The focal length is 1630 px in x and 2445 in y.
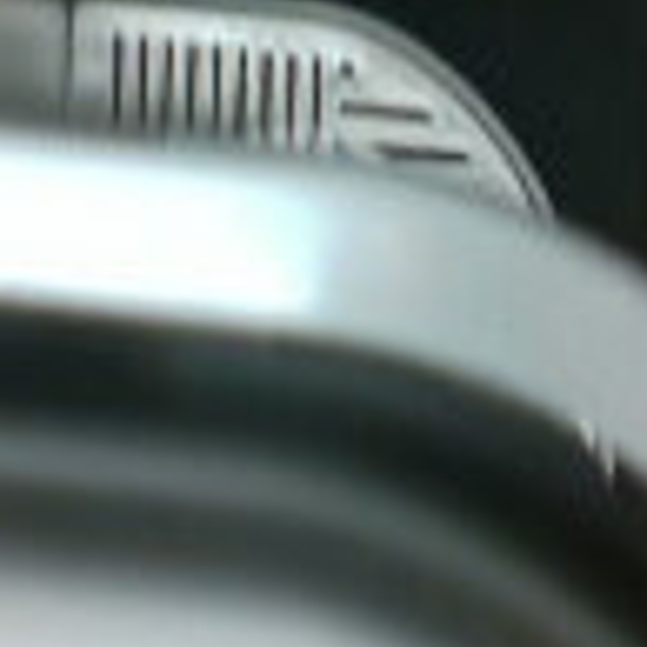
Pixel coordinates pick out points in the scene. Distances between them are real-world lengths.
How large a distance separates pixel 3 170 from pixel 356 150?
10.49 inches

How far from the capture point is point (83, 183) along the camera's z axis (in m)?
0.104

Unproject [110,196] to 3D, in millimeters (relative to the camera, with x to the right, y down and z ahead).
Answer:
(-14, -5, 104)

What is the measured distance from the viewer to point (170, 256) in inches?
4.08

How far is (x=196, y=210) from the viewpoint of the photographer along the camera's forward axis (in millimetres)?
104

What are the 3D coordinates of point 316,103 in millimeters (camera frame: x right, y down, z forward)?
(-1, -33, 369)

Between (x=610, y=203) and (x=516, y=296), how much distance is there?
29.4cm

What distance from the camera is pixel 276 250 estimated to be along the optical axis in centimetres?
10.3

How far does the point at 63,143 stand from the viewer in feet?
0.346

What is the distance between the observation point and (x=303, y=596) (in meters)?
0.091

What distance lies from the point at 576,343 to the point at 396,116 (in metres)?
0.267

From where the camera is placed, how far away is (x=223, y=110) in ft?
1.214

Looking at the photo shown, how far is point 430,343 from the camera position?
10.3 centimetres

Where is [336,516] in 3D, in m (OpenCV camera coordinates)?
(0.001, 0.007, 0.094)

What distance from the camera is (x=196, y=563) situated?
0.092 meters

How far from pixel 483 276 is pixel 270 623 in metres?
0.022

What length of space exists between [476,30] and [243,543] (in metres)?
0.304
